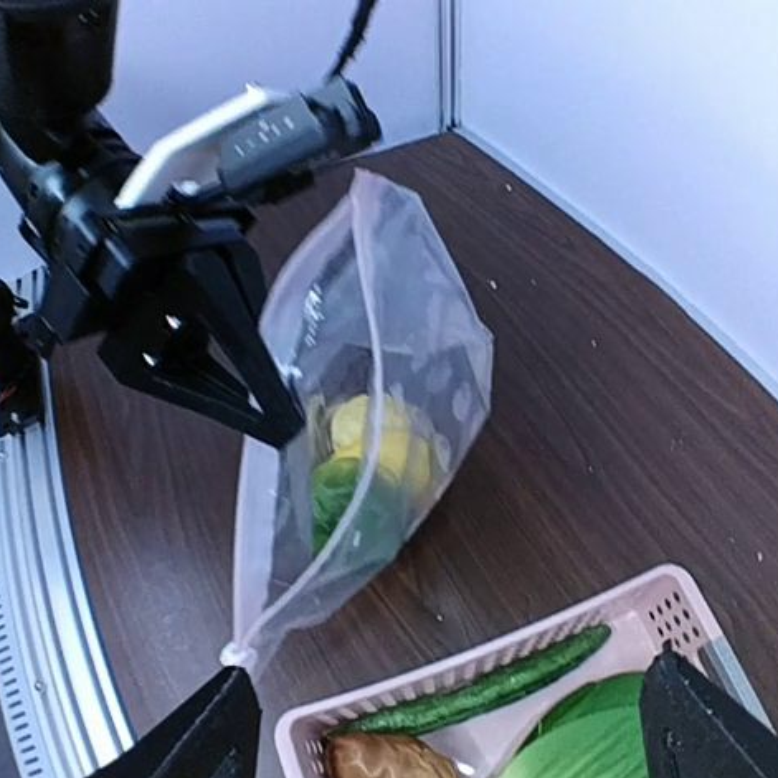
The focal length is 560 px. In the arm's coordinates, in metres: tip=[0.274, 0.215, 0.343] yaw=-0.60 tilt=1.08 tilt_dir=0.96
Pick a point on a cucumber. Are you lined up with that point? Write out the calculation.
Cucumber: pixel (438, 711)
Spot straight below the gripper: (443, 749)
Offset right in the picture ≈ -0.003 m
Offset up in the picture ≈ 0.028 m
Picture right, in the arm's axes = (cos(yaw), sin(yaw)) = (cos(-0.60), sin(-0.60)) = (0.825, -0.565)
Picture up, in the arm's axes = (-sin(yaw), cos(yaw)) = (0.565, 0.825)
Move = offset right * picture right + offset up * picture up = -0.003 * (0.825, -0.565) + 0.028 * (0.565, 0.825) = (0.013, 0.025) m
Target = tip + move = (0.274, 0.215) + (0.013, 0.025) = (0.287, 0.240) m
Length of the move = sqrt(0.013^2 + 0.025^2) = 0.028 m
Lined up (within 0.02 m)? 0.028 >= 0.02, so no
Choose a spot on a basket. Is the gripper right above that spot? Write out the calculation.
Basket: pixel (658, 607)
Spot straight below the gripper: (443, 749)
Offset right in the picture ≈ 0.163 m
Offset up in the picture ≈ 0.093 m
Picture right, in the arm's axes = (cos(yaw), sin(yaw)) = (cos(-0.60), sin(-0.60)) = (0.825, -0.565)
Picture up, in the arm's axes = (-sin(yaw), cos(yaw)) = (0.565, 0.825)
Move = offset right * picture right + offset up * picture up = 0.163 * (0.825, -0.565) + 0.093 * (0.565, 0.825) = (0.187, -0.015) m
Target = tip + move = (0.274, 0.215) + (0.187, -0.015) = (0.461, 0.200) m
Length of the move = sqrt(0.187^2 + (-0.015)^2) = 0.188 m
Lined up (within 0.02 m)? 0.188 >= 0.02, so no
